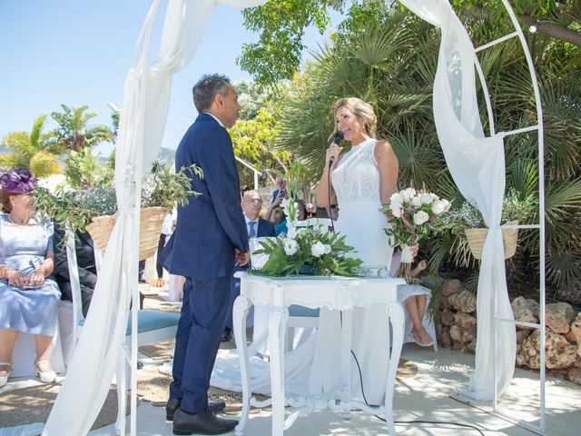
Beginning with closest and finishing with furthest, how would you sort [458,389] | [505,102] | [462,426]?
[462,426] → [458,389] → [505,102]

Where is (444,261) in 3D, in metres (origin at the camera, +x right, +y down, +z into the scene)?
(1.97, 0.55, 6.81)

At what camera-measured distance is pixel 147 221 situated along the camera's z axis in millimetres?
2770

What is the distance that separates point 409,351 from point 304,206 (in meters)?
2.05

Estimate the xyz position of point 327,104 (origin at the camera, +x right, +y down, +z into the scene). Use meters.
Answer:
(0.49, -1.51, 7.14)

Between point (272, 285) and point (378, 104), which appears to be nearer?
point (272, 285)

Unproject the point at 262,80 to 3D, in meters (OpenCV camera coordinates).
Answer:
(-0.42, -2.09, 8.11)

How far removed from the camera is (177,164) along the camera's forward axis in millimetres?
3469

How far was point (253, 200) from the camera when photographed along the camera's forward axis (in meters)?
6.37

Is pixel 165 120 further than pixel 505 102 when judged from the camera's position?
No

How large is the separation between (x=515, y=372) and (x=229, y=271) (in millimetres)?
3063

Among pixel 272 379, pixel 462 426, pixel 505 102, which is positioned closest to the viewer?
pixel 272 379

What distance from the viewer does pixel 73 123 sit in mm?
33938

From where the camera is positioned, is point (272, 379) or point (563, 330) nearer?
point (272, 379)

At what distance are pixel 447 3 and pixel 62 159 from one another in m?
36.4

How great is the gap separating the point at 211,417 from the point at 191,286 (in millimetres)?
813

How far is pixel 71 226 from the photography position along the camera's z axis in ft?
9.43

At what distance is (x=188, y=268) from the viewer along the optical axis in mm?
3213

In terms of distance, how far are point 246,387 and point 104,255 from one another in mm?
1298

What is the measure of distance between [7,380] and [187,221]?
2473 millimetres

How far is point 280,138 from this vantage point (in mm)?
7418

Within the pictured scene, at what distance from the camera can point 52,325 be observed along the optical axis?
4582 millimetres

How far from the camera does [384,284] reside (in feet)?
10.1
